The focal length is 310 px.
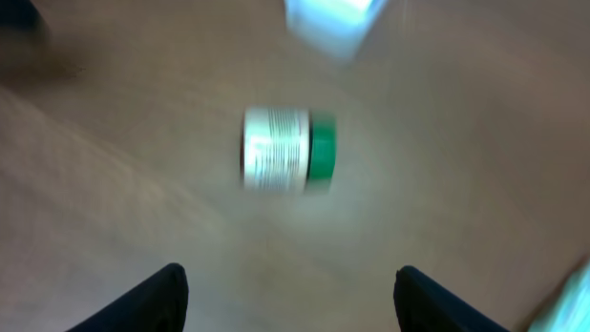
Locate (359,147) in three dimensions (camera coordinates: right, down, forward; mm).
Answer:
(70, -20, 337)

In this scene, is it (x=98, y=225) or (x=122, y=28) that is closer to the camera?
(x=98, y=225)

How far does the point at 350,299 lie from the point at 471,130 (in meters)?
0.230

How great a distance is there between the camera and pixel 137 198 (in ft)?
1.032

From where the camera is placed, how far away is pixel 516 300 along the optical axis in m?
0.331

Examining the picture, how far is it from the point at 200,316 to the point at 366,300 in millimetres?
169

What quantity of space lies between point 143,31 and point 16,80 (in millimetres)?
138

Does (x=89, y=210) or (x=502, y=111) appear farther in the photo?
(x=502, y=111)

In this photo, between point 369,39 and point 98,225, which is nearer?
point 98,225

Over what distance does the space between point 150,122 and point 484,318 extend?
0.332 m

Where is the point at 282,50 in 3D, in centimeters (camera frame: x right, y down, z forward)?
(-1.4, -12.9, 34.3)

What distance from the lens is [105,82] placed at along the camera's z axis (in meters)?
0.325

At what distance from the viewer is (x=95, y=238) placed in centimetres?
30.7

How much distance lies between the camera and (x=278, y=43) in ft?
1.127

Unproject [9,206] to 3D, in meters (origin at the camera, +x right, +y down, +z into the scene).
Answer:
(-0.285, 0.040, 0.305)

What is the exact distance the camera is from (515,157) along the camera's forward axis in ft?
1.146

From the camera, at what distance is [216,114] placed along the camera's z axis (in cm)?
33.0

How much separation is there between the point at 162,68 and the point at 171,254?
196mm

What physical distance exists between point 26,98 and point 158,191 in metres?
0.168

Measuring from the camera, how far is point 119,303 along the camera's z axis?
66mm

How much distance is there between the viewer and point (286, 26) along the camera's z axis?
13.64 inches
